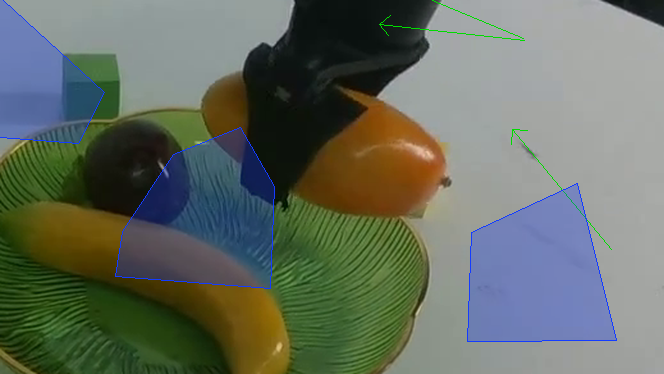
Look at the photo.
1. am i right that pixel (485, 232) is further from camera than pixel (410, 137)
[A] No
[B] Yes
B
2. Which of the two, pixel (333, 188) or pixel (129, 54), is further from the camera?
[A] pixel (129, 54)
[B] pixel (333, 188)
A
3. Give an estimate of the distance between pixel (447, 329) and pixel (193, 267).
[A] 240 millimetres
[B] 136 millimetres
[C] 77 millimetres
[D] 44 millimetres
B
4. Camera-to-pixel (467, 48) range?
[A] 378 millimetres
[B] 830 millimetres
B
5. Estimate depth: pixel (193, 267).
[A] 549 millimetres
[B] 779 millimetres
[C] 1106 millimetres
A
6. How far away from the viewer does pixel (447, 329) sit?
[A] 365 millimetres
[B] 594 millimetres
B
